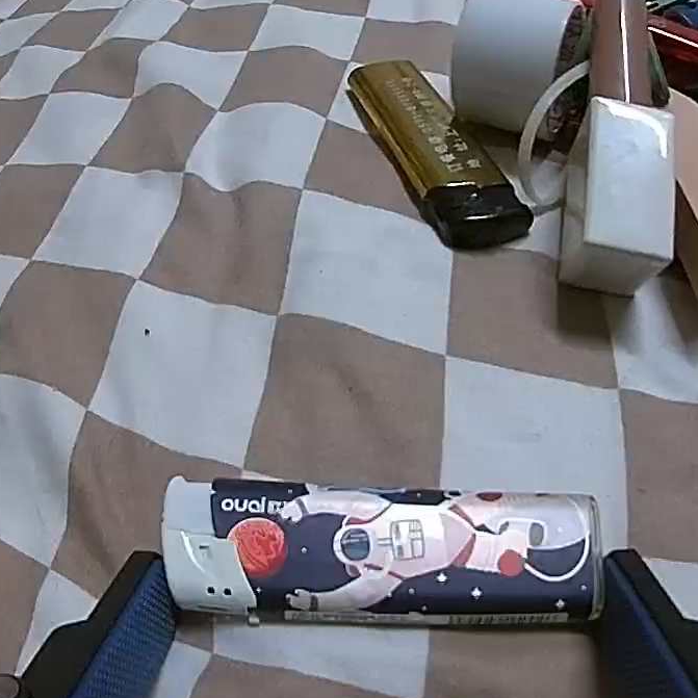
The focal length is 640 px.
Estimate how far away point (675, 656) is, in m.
0.079
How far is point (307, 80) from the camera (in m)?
0.195
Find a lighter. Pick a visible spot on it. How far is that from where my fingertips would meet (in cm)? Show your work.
Where the fingertips would meet: pixel (376, 560), depth ≈ 13.1 cm
Lighter: pixel (385, 558), depth ≈ 10.6 cm
Ahead = object depth - fingertip depth = 10.6 - 13.1 = -2.5 cm
Right of the fingertips ≈ 0.2 cm
Down from the fingertips ≈ -0.7 cm
Total distance = √(ahead² + right² + down²) = √((-2.5)² + 0.2² + (-0.7)²) = 2.6 cm
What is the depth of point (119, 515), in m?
0.121
